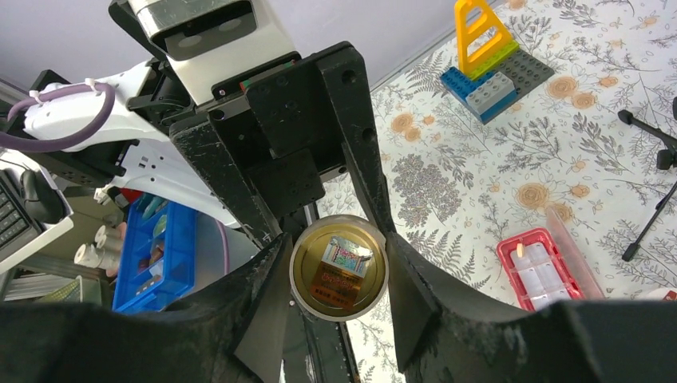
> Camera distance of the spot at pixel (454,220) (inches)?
Approximately 20.7 inches.
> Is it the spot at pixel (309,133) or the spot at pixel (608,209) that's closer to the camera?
The spot at pixel (309,133).
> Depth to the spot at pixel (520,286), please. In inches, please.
It's about 16.9 inches away.
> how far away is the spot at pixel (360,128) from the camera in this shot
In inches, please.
Approximately 7.2 inches.
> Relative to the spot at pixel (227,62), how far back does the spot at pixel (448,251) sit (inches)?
13.4 inches.
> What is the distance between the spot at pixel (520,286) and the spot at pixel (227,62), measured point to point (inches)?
It comes to 16.6 inches.
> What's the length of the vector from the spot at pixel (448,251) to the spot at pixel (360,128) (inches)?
Straight line: 14.9 inches.
